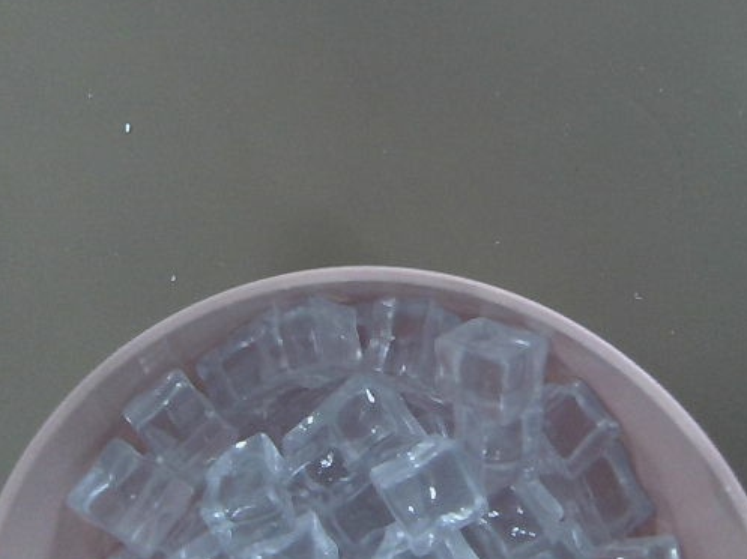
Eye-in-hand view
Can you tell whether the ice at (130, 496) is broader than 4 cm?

no

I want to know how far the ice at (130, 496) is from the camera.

about 19.8 cm

